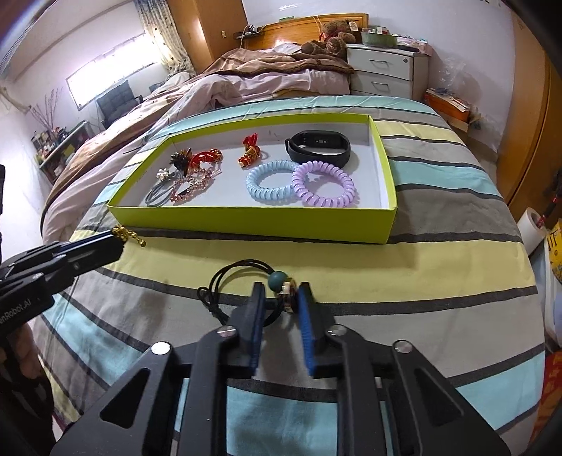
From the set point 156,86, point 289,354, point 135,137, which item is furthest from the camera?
point 156,86

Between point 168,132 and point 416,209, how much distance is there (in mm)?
460

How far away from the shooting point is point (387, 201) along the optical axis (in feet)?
0.433

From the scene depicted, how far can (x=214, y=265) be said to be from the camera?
0.153 metres

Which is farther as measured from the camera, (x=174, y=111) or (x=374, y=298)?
(x=174, y=111)

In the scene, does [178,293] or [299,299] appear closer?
[299,299]

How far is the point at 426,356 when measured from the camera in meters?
0.086

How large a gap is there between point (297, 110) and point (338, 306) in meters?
0.303

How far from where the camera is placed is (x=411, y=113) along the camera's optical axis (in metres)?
0.257

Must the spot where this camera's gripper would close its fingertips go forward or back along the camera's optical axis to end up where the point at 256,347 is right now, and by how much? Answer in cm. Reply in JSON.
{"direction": "back", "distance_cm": 5.6}

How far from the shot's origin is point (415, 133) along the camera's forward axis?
216 millimetres

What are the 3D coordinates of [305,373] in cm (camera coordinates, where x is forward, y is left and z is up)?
(9.8, -1.4, -7.3)

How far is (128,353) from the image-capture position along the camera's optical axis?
115 millimetres

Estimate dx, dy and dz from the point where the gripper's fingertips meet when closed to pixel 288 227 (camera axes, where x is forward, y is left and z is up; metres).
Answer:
(0.013, -0.005, 0.042)

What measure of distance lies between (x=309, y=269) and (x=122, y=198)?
229 mm

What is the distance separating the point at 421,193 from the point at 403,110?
21.4 centimetres

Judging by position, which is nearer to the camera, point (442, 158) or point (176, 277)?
point (176, 277)

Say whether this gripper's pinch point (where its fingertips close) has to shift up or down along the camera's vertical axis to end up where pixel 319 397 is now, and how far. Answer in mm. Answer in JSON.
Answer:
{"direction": "down", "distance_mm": 47}

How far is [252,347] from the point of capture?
0.235ft

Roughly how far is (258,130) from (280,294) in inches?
8.07

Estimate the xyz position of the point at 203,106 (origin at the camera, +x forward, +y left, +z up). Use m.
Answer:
(0.653, 0.278, 0.472)

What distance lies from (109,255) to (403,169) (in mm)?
255

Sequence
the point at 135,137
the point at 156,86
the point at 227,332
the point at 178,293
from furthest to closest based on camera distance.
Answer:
the point at 156,86, the point at 135,137, the point at 178,293, the point at 227,332

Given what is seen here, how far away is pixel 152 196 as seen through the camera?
0.226 metres

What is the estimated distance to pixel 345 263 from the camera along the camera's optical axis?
5.27 inches

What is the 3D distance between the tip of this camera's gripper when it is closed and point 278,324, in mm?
19

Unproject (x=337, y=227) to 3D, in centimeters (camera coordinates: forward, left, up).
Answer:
(13.2, -3.6, 0.5)
